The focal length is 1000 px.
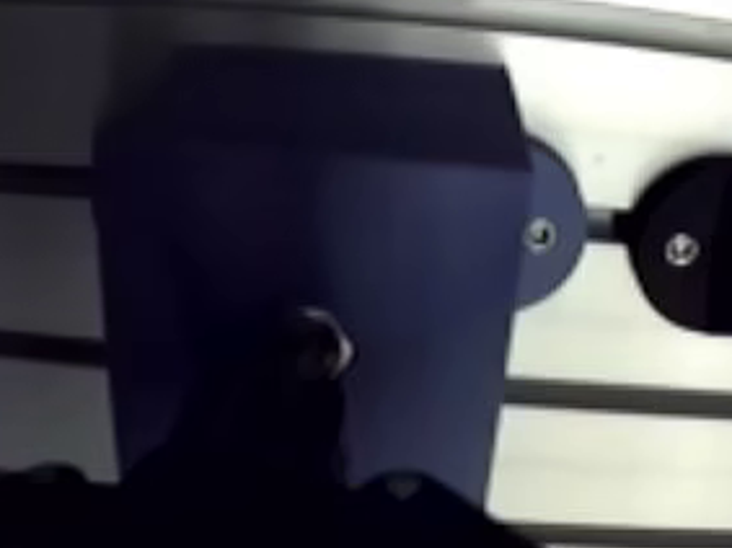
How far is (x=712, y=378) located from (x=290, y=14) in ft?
0.47

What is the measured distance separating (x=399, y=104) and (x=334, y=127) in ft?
0.07

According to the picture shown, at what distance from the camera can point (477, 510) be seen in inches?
4.74

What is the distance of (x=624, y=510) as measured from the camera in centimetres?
27.7

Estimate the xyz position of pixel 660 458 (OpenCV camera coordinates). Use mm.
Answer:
(83, 52, 268)

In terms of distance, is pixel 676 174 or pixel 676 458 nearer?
pixel 676 174

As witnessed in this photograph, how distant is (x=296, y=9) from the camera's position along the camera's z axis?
0.22m

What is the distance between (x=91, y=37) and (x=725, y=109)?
151 millimetres

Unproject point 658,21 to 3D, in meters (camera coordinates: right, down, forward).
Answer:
(0.068, -0.060, 0.221)

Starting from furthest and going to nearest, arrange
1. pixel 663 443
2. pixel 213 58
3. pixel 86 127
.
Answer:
pixel 663 443
pixel 86 127
pixel 213 58

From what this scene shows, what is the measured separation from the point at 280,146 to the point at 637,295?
0.12 metres

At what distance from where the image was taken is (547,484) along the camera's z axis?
10.79 inches

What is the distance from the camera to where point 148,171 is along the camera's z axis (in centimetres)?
16.6

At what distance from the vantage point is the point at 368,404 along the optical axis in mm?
181

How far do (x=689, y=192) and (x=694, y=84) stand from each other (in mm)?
26

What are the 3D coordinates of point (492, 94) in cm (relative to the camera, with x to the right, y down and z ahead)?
(2.6, -3.7, 20.0)

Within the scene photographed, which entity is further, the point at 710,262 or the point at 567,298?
the point at 567,298

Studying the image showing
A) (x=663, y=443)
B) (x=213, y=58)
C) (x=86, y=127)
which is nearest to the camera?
(x=213, y=58)

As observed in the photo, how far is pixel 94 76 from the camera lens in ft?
0.76

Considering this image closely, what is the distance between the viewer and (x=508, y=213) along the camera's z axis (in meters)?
0.16

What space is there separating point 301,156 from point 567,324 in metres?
0.11

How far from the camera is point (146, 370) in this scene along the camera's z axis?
183mm

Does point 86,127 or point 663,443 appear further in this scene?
point 663,443
